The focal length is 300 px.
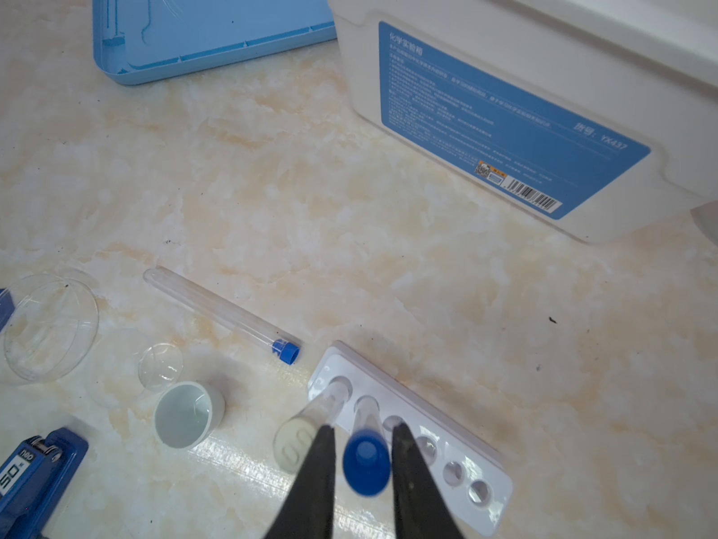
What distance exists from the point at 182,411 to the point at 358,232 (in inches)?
7.87

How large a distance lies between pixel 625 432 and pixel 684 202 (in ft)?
0.550

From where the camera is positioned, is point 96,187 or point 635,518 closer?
point 635,518

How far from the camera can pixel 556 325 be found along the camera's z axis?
258mm

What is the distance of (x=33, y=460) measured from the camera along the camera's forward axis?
221 mm

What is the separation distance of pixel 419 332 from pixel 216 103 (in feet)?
1.032

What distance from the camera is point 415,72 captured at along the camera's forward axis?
21.8cm

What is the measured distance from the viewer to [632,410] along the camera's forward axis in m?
0.239

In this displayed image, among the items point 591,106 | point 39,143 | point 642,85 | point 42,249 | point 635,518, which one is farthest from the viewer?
point 39,143

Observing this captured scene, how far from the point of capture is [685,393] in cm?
24.0

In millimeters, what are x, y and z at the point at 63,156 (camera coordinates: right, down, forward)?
(-318, -114, 326)

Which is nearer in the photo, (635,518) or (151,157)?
(635,518)

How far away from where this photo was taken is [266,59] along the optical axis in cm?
34.6

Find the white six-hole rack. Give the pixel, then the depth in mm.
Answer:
[492, 464], 192 mm

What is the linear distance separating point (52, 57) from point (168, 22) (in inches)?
5.70

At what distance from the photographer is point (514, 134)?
211mm

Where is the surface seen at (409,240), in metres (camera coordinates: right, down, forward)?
(0.048, -0.026, 0.283)

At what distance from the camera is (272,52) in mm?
343
